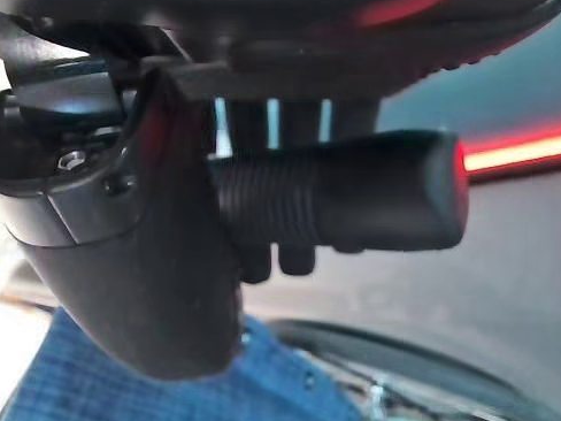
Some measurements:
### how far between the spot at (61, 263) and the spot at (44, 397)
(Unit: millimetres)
120 millimetres

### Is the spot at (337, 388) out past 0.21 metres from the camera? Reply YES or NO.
YES

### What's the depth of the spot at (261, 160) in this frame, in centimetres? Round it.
8 centimetres

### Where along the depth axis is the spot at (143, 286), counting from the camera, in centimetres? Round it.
6 centimetres

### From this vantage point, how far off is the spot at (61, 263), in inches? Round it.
2 inches

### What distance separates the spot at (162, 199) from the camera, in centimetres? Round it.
6 centimetres

